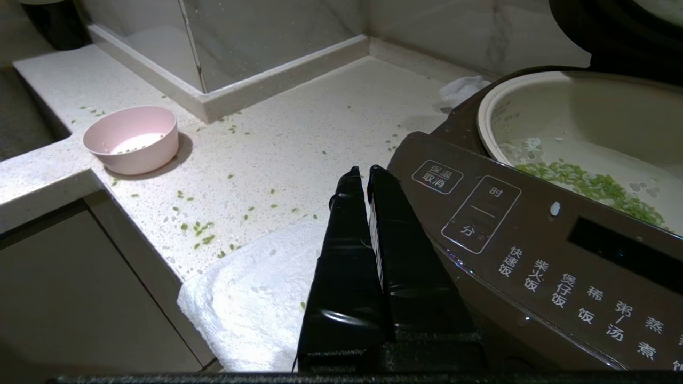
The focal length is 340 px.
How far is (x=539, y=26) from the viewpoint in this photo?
52.1cm

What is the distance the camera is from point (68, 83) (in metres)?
0.617

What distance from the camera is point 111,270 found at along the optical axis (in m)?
0.585

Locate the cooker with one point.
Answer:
(533,255)

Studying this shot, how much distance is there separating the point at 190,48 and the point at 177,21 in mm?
38

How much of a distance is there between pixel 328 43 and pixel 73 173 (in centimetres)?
46.3

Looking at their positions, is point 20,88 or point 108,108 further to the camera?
point 20,88

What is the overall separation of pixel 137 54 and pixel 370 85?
442mm

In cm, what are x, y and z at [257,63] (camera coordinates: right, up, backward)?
(-14.0, 21.4, -56.0)

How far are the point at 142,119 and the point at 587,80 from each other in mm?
542

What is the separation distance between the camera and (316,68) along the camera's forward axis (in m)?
0.622

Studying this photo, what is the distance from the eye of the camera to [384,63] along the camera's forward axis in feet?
2.057

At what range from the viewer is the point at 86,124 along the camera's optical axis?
20.53 inches

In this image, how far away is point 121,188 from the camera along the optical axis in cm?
41.8

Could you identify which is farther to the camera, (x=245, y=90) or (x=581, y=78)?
(x=245, y=90)

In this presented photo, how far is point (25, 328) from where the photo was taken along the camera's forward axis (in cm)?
54.2

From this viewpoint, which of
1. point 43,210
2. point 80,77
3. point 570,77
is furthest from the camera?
point 80,77

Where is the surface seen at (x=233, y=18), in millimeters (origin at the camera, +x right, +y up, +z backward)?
(-162, 260, -502)
